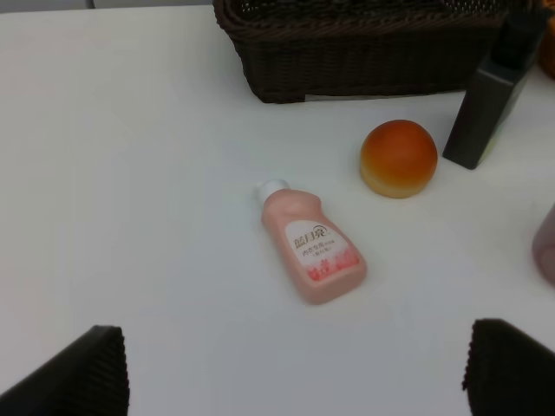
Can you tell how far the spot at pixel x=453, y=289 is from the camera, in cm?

Approximately 42.5 centimeters.

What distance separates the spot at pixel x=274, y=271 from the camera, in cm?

Approximately 43.4 centimeters.

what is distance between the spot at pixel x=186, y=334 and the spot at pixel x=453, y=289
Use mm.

Approximately 214 millimeters.

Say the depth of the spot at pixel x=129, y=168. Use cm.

Approximately 49.6 centimeters.

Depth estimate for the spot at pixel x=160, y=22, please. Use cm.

Approximately 62.2 centimeters.

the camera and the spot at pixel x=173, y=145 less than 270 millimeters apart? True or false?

False.

